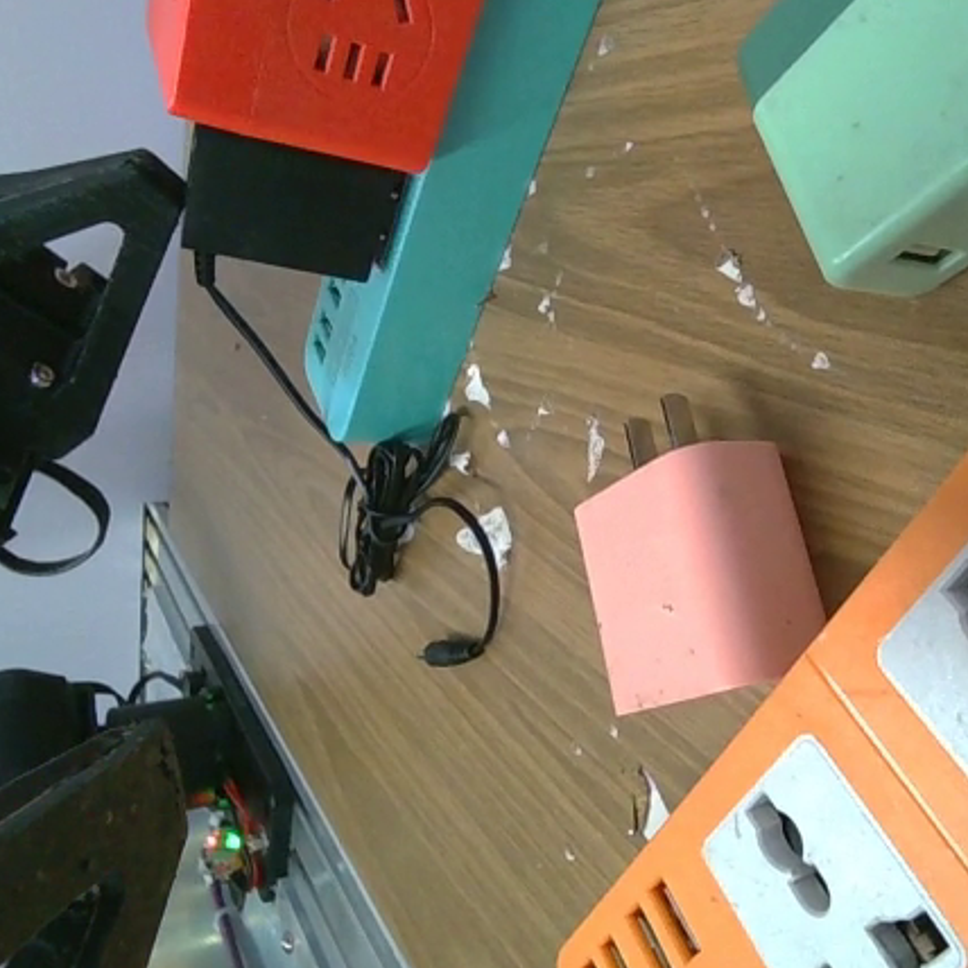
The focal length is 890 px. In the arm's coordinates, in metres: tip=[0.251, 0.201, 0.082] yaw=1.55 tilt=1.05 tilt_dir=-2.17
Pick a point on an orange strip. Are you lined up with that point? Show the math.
Orange strip: pixel (914, 831)
Going straight down, the gripper lands at: (837, 719)
Error right in the picture ≈ 0.011 m
Error up in the picture ≈ -0.012 m
Picture right, in the arm's axes = (cos(yaw), sin(yaw)) = (cos(1.55), sin(1.55)) = (0.021, 1.000)
Picture up, in the arm's axes = (-sin(yaw), cos(yaw)) = (-1.000, 0.021)
Move = error right · picture right + error up · picture up = 0.011 · (0.021, 1.000) + (-0.012) · (-1.000, 0.021) = (0.012, 0.011) m
Target = tip + move = (0.251, 0.201) + (0.012, 0.011) = (0.263, 0.212) m
Distance to move = √(0.012² + 0.011²) = 0.016 m
Lined up (within 0.02 m)? 0.016 < 0.02, so yes
